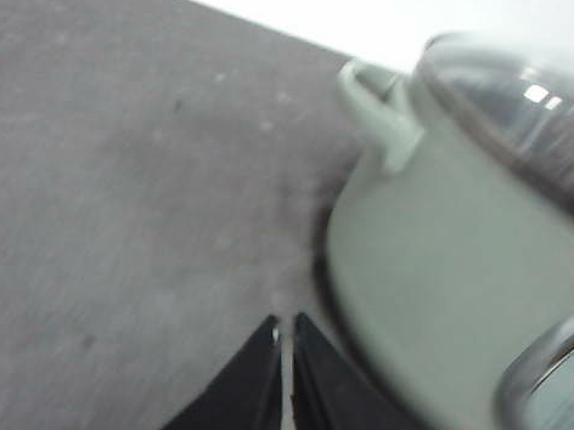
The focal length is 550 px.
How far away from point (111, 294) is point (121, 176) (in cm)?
10.4

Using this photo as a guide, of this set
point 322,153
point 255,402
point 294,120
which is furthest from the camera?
point 294,120

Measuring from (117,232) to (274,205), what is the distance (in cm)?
11.7

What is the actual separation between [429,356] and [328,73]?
475mm

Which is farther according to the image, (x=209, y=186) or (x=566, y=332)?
(x=209, y=186)

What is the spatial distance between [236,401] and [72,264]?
8.78 inches

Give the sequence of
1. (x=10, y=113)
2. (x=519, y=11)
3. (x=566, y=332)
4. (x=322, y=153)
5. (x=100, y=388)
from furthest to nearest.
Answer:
(x=519, y=11), (x=322, y=153), (x=10, y=113), (x=100, y=388), (x=566, y=332)

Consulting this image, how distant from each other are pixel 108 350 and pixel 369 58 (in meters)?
0.59

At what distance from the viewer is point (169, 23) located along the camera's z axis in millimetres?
608

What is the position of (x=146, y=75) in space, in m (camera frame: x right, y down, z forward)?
(-0.124, -0.123, 0.487)

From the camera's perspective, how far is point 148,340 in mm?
266

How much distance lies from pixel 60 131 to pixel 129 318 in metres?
0.17

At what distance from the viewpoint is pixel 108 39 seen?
1.709 ft

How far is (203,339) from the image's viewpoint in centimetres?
27.7

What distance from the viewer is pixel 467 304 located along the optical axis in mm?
230

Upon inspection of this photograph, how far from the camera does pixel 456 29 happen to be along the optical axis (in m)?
0.72

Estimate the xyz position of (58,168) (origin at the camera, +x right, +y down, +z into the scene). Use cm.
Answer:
(-14.1, -2.9, 34.4)

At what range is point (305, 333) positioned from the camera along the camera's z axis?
119mm

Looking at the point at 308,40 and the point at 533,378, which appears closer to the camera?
the point at 533,378

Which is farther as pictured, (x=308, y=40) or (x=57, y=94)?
(x=308, y=40)

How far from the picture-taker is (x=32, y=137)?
0.36 m

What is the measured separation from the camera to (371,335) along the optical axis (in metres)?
0.28

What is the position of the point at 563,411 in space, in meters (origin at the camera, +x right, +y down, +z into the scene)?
(0.105, 0.074, 0.212)
